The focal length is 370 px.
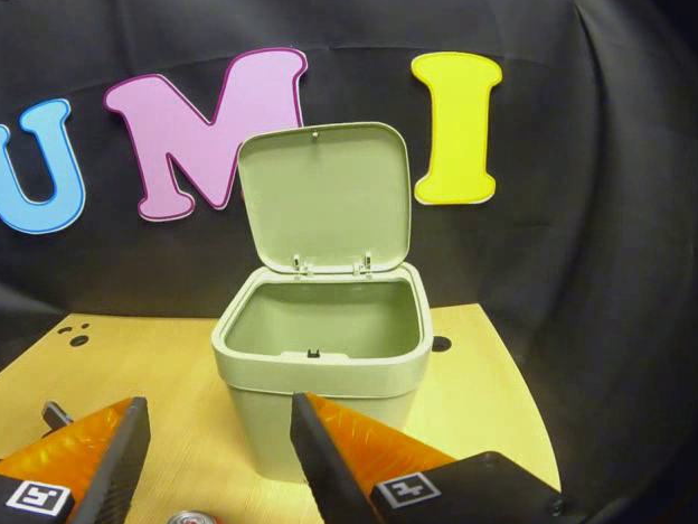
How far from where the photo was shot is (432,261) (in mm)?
711

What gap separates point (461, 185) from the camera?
60.2cm

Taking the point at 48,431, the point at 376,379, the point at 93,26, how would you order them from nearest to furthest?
the point at 376,379, the point at 93,26, the point at 48,431

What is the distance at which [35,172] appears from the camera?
48.3cm

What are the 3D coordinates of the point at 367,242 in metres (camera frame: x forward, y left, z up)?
(0.428, -0.023, 0.025)

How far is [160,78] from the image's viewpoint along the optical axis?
44.7cm

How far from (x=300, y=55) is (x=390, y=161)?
10.31 inches

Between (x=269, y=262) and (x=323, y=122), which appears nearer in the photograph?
(x=269, y=262)

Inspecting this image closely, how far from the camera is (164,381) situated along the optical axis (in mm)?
583

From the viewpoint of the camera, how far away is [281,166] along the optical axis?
0.38 metres

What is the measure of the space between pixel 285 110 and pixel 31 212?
57.4 centimetres

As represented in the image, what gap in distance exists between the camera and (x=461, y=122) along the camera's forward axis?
0.54 metres

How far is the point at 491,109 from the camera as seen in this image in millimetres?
529

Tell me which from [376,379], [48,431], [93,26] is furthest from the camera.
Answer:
[48,431]

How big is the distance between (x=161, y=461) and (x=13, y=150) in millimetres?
709

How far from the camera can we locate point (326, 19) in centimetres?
43.7

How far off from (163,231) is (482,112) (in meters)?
0.62

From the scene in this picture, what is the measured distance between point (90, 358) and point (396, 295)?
66.8 centimetres

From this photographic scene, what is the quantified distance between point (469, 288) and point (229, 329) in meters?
0.58

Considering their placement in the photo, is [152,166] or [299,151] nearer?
[299,151]

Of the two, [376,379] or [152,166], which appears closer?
[376,379]

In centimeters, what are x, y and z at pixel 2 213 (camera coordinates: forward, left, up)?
(51.0, 72.8, 12.3)

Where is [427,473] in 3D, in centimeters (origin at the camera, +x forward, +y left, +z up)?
(8.6, -2.9, -6.5)
